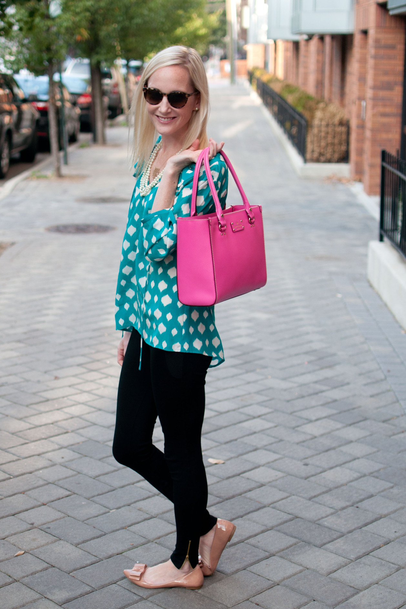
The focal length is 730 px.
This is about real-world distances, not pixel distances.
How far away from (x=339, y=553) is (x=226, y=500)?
0.67 m

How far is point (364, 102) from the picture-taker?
543 inches

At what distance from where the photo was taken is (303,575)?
2932 millimetres

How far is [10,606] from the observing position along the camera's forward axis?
2717 millimetres

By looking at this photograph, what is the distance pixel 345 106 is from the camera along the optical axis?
1730 cm

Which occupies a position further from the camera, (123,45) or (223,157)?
(123,45)

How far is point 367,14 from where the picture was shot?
12969 millimetres

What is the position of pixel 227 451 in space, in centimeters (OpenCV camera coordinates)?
(14, 82, 408)

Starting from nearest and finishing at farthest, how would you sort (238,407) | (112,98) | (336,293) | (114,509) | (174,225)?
(174,225) → (114,509) → (238,407) → (336,293) → (112,98)

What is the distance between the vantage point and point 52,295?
7.25 m

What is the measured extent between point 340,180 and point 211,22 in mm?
40035

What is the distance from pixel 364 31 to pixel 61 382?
11393mm

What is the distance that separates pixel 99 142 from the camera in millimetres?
20625

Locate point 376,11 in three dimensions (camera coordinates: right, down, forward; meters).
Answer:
(2.88, -4.87, 12.06)

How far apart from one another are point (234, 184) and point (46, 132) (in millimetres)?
7235

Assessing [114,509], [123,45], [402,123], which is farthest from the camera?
[123,45]

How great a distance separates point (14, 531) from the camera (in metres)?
3.26

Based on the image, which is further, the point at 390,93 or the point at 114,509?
the point at 390,93

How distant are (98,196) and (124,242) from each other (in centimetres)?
1074

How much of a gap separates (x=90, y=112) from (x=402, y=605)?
2204 cm

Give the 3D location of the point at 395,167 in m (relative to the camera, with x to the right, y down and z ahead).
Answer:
(1.88, -1.33, 7.07)

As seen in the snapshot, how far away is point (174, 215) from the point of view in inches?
95.3
